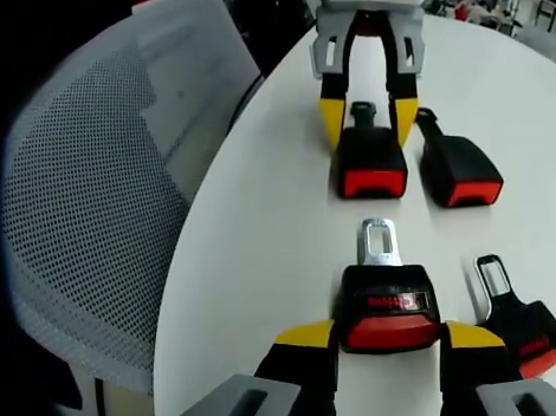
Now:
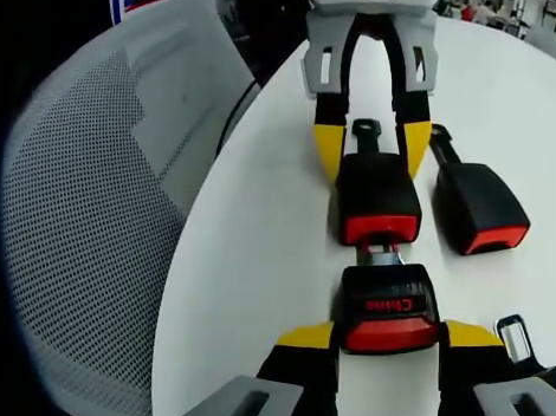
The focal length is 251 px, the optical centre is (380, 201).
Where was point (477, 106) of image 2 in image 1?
[462, 95]
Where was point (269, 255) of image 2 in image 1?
[278, 208]
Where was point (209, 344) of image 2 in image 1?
[220, 285]
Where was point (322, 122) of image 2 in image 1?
[326, 96]
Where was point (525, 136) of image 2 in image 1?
[507, 120]
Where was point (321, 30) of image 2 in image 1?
[328, 22]
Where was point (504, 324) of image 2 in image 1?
[483, 262]
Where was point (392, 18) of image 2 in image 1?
[387, 14]
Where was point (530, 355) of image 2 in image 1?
[509, 290]
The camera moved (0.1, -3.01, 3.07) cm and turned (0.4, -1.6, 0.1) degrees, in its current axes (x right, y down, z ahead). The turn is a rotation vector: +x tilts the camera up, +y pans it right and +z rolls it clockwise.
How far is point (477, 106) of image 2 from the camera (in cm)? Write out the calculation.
In image 1: (462, 95)
Lens distortion: too large to triangulate
Depth by eye ≈ 32.6 cm
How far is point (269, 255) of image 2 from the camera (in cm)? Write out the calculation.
In image 1: (278, 208)
Lens distortion: too large to triangulate
Depth by eye ≈ 15.6 cm
